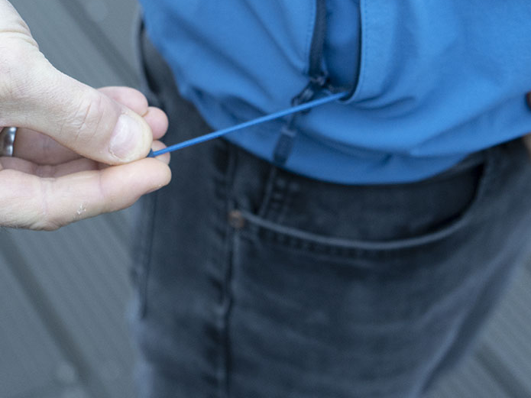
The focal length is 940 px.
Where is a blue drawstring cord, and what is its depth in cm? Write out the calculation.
Position in the image: (250, 122)
Edge pixels: (147, 156), (346, 93)
Apparent size = √((346 − 147)² + (156 − 93)²) = 209 px
True size ≈ 10.2 cm
Depth = focal length × true size ÷ apparent size = 940 × 10.2 ÷ 209 = 45.9 cm
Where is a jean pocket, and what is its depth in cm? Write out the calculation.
Position in the image: (363, 212)
Edge pixels: (236, 224), (480, 201)
Apparent size = √((480 − 236)² + (224 − 201)²) = 245 px
True size ≈ 13.2 cm
Depth = focal length × true size ÷ apparent size = 940 × 13.2 ÷ 245 = 50.6 cm
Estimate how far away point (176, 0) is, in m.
0.496
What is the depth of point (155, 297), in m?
0.613
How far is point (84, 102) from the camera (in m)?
0.410
